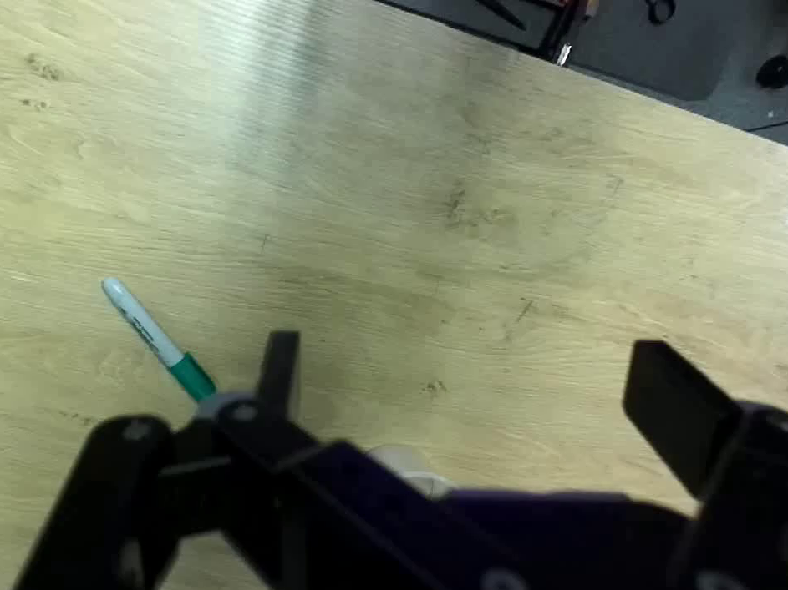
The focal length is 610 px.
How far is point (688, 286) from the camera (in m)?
0.573
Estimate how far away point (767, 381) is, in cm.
61.2
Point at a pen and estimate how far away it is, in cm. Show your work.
Pixel: (155, 338)
Edge pixels: (106, 279), (209, 397)
Size in the image = √((209 - 106)² + (397 - 279)²) = 157 px
True size ≈ 13.0 cm
Distance from the camera = focal length · true size / size in the image = 610 · 13.0 / 157 = 50.5 cm
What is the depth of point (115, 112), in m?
0.468
